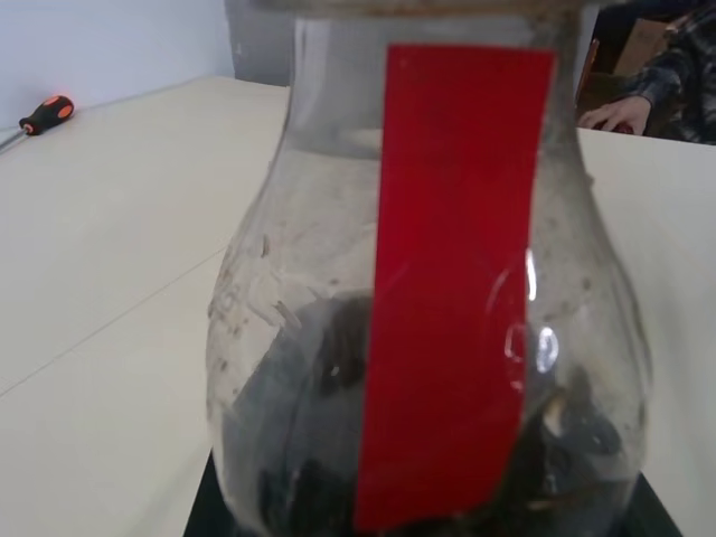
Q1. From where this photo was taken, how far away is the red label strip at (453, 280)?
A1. 6.4 centimetres

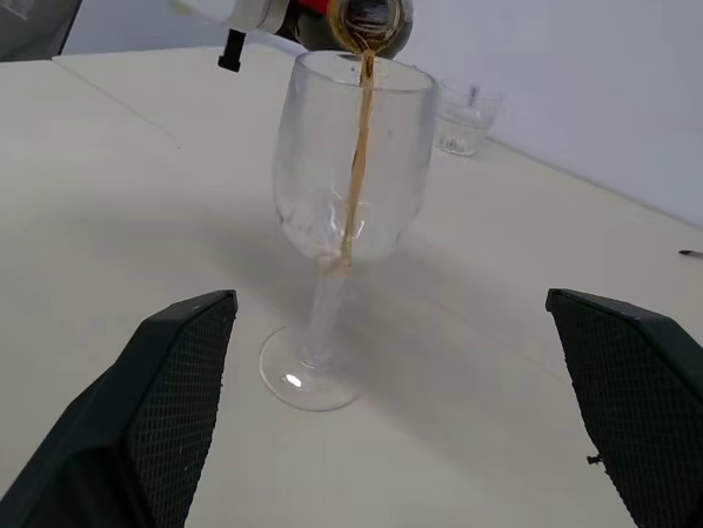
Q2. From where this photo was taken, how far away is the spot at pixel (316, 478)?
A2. 22.7 centimetres

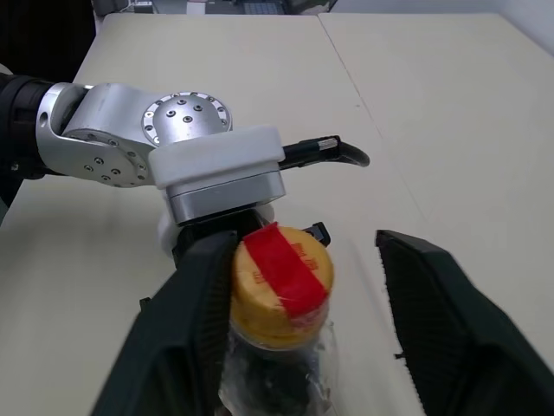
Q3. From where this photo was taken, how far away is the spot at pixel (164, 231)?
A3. 17.1 centimetres

